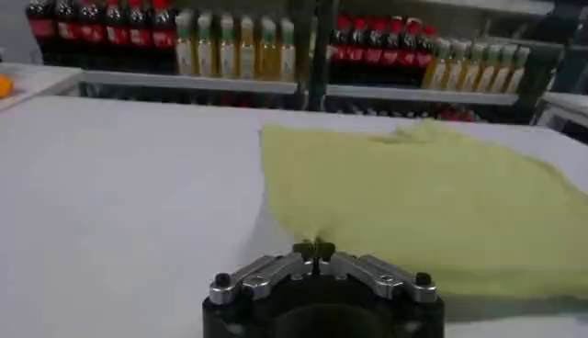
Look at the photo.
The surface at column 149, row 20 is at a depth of 97.8 centimetres.
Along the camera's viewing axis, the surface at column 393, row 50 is 114.5 centimetres out.
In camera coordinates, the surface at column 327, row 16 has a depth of 94.5 centimetres.
